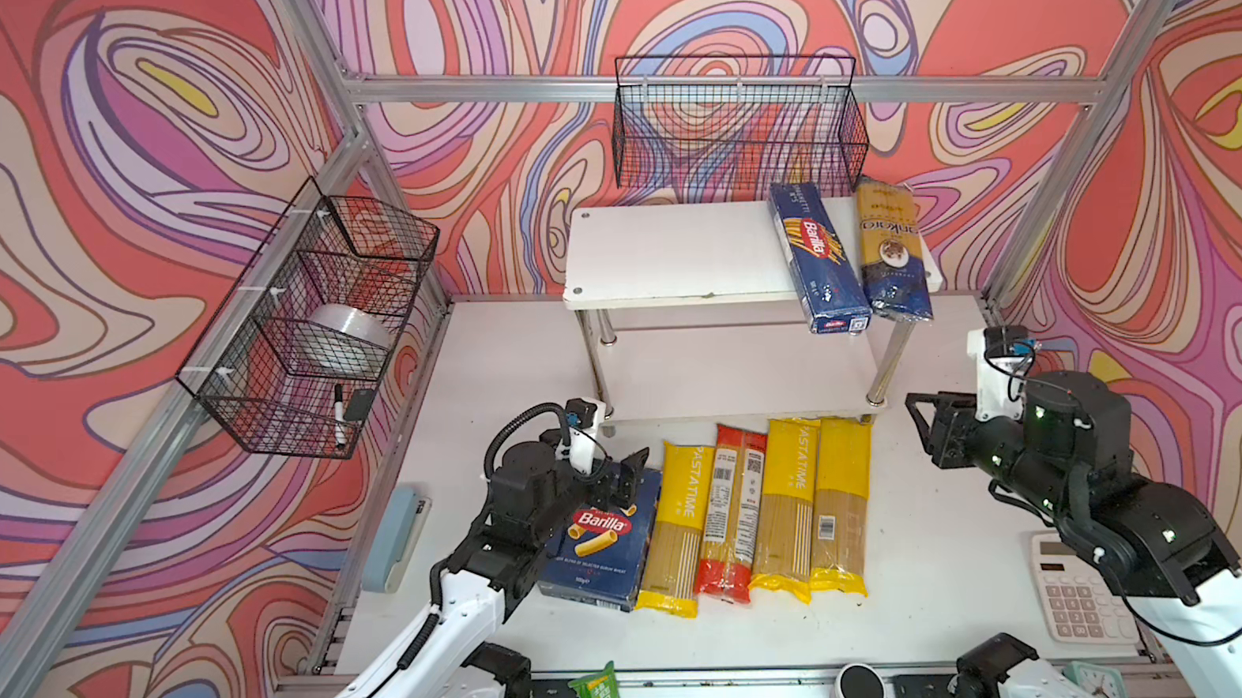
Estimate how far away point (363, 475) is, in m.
0.983
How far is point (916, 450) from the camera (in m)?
1.003
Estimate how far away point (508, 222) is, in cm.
113.2
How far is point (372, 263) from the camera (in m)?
1.018
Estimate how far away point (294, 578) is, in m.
0.794
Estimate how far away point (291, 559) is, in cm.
80.2
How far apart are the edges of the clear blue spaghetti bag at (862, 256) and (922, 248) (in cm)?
8.6
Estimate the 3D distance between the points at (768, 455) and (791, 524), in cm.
13.0
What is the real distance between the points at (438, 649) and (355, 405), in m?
0.380
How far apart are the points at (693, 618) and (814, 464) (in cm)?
31.3
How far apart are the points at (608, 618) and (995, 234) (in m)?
1.027
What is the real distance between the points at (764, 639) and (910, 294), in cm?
52.8
